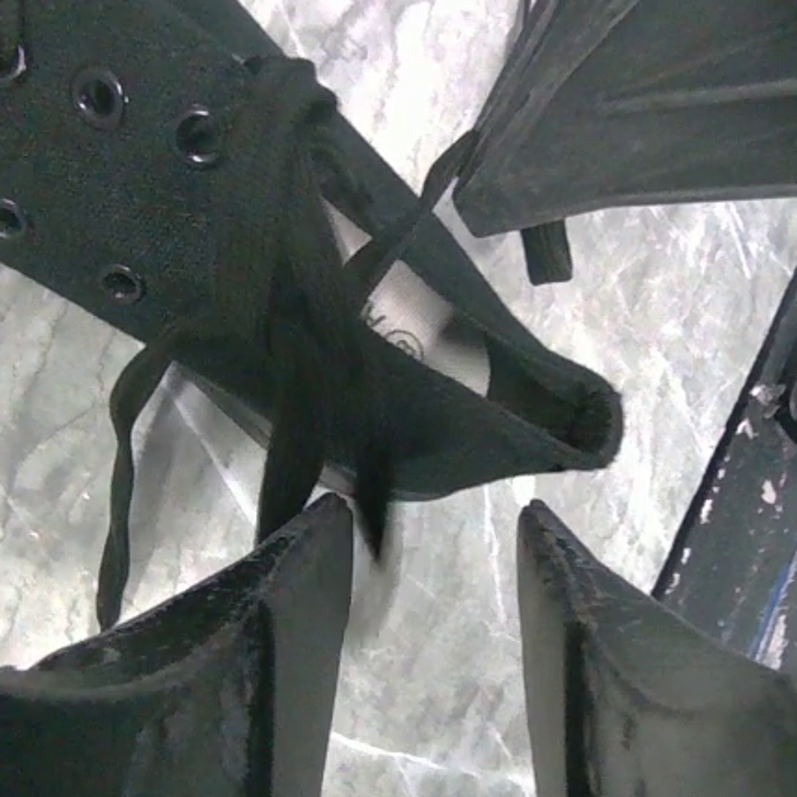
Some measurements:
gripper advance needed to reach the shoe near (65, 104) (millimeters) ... 37
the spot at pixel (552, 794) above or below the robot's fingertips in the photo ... below
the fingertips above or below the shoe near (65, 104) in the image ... below
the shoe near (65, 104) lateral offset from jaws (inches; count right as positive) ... -2.3
